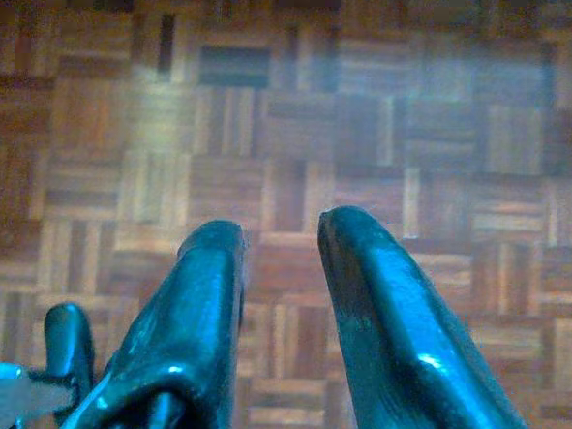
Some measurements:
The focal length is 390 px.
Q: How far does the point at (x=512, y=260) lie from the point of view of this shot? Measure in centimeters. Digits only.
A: 69.9
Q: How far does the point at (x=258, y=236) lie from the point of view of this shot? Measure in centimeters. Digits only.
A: 68.0
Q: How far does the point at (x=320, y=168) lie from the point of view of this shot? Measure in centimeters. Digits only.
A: 68.7
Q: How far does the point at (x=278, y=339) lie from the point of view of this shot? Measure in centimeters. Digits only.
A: 68.0
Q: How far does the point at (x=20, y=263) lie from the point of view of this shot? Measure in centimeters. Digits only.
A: 66.5
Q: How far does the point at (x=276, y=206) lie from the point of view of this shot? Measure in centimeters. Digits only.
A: 68.3
